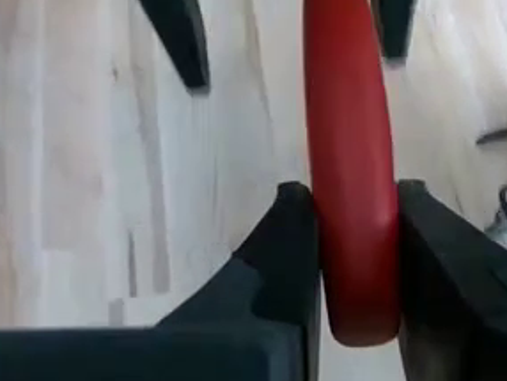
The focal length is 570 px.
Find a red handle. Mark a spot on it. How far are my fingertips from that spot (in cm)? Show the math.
Where the fingertips would meet: pixel (351, 205), depth: about 10.9 cm
Red handle: pixel (346, 100), depth: about 9.6 cm
Forward = object depth - fingertip depth = 9.6 - 10.9 = -1.3 cm
Right of the fingertips: about -0.2 cm
Down from the fingertips: about -2.0 cm
Total distance = sqrt(forward^2 + right^2 + down^2) = sqrt((-1.3)^2 + (-0.2)^2 + (-2.0)^2) = 2.4 cm
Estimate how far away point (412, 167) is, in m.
0.45
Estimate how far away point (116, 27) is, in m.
0.48
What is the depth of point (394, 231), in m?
0.09
